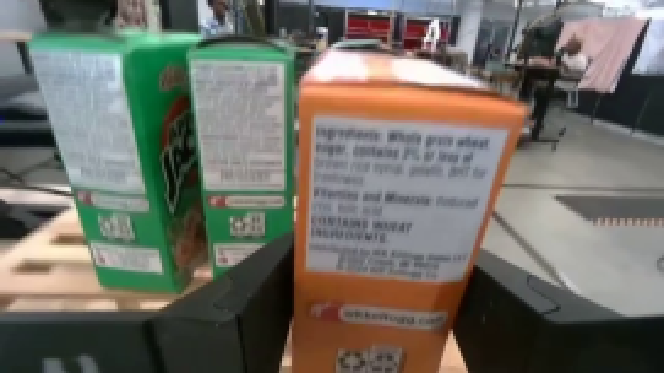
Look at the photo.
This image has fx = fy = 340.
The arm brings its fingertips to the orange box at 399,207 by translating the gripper 0.00 m to the right, 0.03 m up and 0.03 m back.
